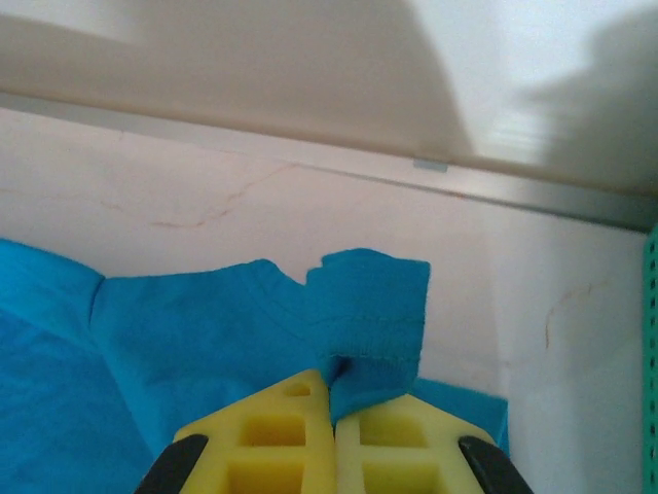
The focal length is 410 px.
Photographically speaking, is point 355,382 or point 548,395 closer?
point 355,382

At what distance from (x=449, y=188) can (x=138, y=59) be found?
0.753 feet

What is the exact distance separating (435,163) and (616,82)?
11.4 cm

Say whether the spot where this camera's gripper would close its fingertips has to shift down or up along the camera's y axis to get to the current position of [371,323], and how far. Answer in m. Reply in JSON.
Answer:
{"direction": "up", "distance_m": 0.020}

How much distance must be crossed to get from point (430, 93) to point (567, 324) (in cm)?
15.6

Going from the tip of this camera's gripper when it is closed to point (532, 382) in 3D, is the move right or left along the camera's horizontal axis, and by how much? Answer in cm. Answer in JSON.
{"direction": "right", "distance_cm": 11.3}

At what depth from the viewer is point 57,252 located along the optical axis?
287 millimetres

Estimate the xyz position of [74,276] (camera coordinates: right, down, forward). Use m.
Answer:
(-0.167, 0.019, 0.265)

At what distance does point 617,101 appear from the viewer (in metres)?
0.203

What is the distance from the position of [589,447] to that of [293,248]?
200 mm

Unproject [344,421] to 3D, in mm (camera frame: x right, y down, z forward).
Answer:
(3, 29, 68)

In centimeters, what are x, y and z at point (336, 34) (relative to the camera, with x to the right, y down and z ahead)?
(0.5, -11.2, 21.2)

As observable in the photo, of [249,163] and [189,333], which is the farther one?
[249,163]

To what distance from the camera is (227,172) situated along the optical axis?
0.295 m

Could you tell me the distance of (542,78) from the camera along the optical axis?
20.3cm

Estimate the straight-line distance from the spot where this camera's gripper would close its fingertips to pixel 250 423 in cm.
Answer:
2.8

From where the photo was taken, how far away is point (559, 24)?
0.574 feet

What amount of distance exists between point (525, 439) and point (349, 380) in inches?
7.55

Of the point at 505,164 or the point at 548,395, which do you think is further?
the point at 505,164

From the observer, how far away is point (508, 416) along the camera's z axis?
0.219m

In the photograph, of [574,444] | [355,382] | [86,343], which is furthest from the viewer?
[86,343]

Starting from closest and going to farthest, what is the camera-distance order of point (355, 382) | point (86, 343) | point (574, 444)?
point (355, 382)
point (574, 444)
point (86, 343)

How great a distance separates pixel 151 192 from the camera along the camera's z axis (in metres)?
0.296

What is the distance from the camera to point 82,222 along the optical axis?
0.964 feet

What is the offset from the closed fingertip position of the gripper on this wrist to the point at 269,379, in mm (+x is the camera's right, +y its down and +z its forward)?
(-34, 43, 139)

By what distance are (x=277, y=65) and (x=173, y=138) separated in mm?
115

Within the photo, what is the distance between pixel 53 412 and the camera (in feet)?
0.802
